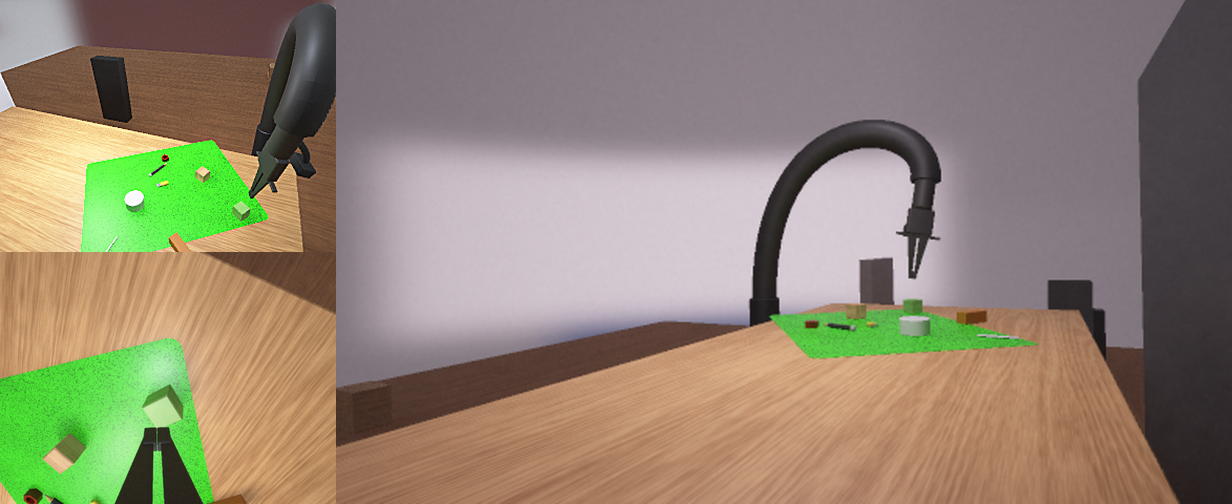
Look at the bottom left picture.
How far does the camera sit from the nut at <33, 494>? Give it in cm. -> It's about 28.8 centimetres away.
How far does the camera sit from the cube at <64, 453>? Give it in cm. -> It's about 21.8 centimetres away.
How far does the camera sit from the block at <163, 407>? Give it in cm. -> It's about 17.8 centimetres away.
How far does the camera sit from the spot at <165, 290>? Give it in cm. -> It's about 17.2 centimetres away.
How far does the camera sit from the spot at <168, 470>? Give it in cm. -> It's about 8.6 centimetres away.
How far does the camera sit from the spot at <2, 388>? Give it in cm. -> It's about 23.1 centimetres away.
